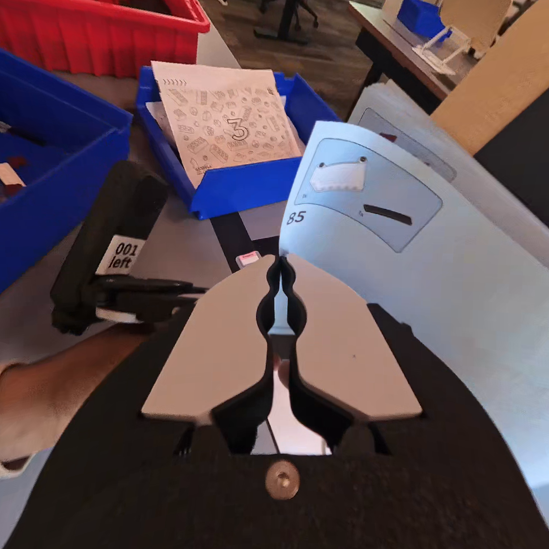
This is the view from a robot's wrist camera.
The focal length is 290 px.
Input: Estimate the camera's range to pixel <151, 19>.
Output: 44.3 centimetres
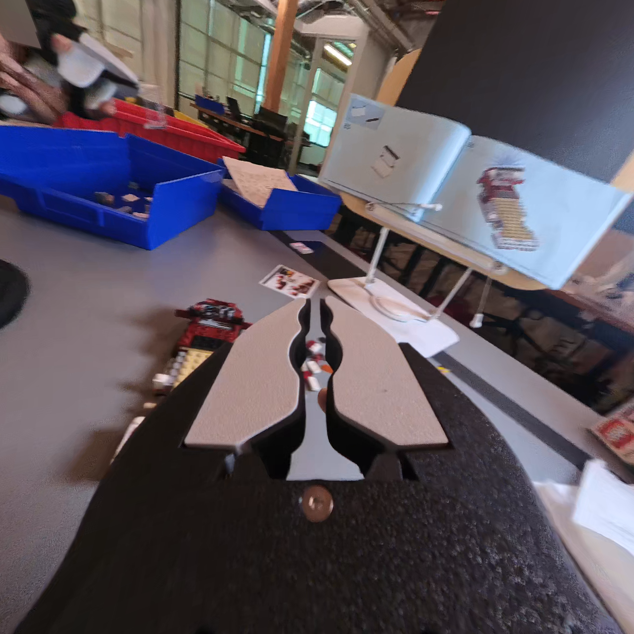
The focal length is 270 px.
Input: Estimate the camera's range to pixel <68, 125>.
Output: 55.2 centimetres
